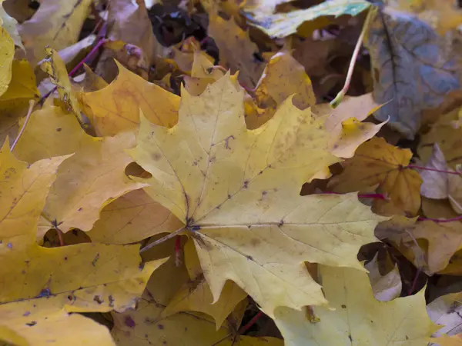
| camera depth of the maple leaf at [252, 197] | 30 centimetres |
